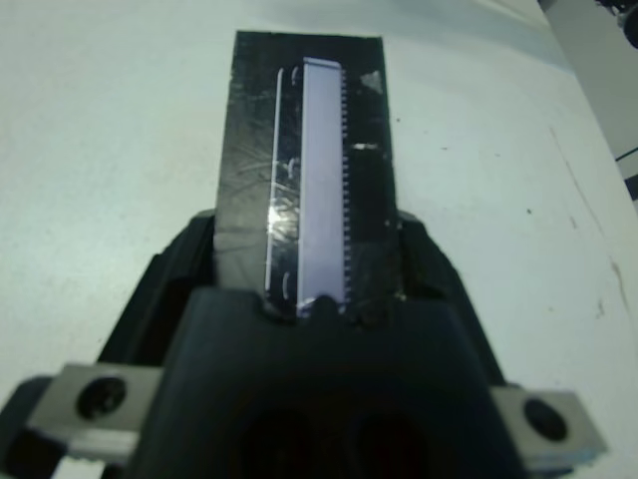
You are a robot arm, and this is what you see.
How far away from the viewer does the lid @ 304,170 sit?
9.9 centimeters
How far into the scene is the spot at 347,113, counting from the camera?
10.7 centimeters
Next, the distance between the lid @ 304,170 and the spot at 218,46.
14.2 centimeters
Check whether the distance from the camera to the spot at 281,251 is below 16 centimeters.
yes
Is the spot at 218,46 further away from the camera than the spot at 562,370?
yes
